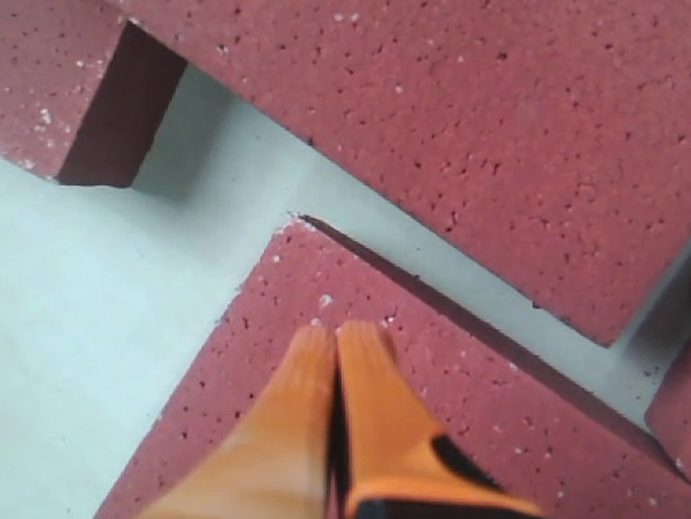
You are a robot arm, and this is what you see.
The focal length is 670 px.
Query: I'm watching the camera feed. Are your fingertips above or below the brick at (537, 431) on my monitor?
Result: above
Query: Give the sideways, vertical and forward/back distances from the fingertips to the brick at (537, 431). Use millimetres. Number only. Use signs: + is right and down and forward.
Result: 55, 55, 50
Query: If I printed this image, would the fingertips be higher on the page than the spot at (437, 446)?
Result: yes
